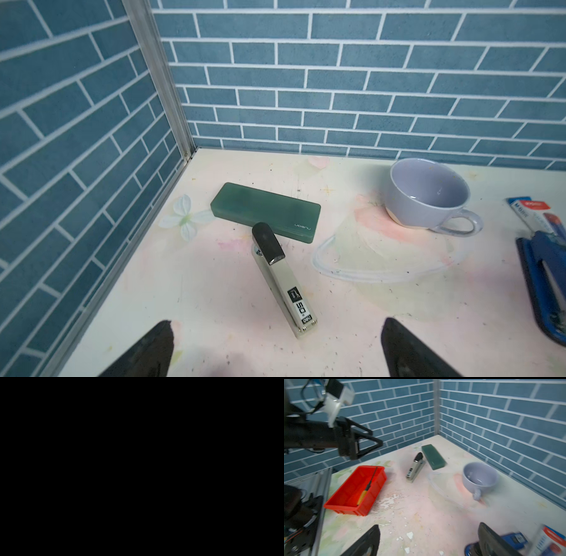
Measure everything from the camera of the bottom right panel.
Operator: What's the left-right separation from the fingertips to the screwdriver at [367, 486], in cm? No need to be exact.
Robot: 24 centimeters to the left
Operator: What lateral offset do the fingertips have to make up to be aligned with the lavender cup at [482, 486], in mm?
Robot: 179 millimeters to the right
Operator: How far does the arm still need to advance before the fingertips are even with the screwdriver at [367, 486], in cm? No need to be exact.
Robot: 27 centimeters
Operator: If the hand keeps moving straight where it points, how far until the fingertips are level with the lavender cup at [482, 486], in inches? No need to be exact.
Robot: 8 inches
